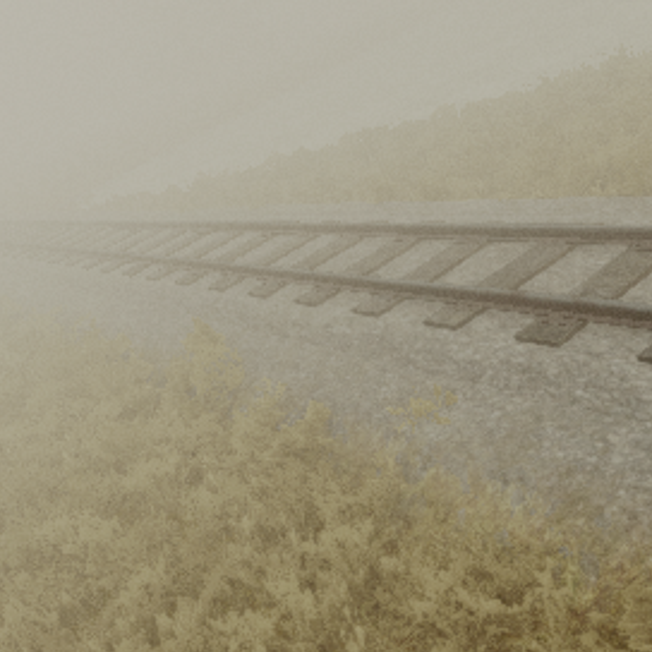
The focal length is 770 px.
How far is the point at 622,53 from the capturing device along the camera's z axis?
1793cm

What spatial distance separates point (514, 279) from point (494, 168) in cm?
653

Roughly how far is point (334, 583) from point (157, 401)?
5.45m

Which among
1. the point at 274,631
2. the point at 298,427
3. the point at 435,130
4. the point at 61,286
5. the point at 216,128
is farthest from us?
the point at 216,128

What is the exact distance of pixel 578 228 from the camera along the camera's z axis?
8.88 m

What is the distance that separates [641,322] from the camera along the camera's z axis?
6893 mm

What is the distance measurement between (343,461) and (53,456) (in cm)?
430

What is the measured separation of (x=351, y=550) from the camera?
5.88 metres

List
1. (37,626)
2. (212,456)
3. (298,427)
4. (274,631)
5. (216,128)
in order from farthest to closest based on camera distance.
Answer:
1. (216,128)
2. (212,456)
3. (298,427)
4. (37,626)
5. (274,631)

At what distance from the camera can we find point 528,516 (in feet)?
18.7

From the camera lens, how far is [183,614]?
18.8 feet

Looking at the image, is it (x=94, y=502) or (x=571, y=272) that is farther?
(x=571, y=272)

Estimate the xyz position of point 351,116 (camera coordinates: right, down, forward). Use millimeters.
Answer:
(776, -8105, 30659)

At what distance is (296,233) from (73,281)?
6114mm

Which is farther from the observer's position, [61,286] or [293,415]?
[61,286]

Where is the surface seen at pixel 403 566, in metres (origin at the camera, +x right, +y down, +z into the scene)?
(0.51, 1.69, 5.36)

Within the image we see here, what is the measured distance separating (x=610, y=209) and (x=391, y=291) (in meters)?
3.02

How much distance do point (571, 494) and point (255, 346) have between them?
5.13m

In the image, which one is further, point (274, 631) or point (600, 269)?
point (600, 269)

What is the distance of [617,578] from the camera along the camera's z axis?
508cm

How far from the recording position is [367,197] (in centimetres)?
1444

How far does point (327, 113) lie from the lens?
3374 centimetres
